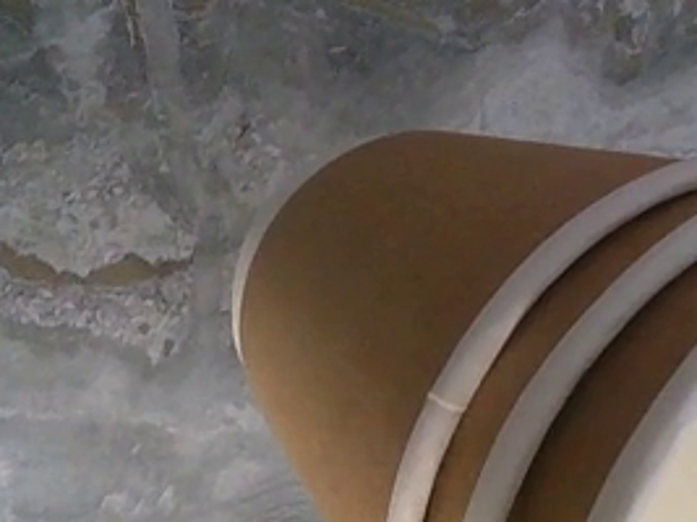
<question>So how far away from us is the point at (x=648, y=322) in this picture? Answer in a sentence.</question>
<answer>From the lens, the point at (x=648, y=322) is about 0.082 m away.</answer>
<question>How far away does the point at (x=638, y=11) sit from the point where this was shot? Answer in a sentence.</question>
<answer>In camera coordinates, the point at (x=638, y=11) has a depth of 0.278 m.</answer>
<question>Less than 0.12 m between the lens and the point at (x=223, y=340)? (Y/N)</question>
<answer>N</answer>
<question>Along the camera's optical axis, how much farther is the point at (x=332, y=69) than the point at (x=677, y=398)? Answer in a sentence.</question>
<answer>Measured from the camera, the point at (x=332, y=69) sits behind the point at (x=677, y=398) by 0.136 m.</answer>
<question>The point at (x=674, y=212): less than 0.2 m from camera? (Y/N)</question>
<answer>Y</answer>
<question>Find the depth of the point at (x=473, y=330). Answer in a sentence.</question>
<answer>Seen from the camera, the point at (x=473, y=330) lies at a depth of 0.093 m.</answer>
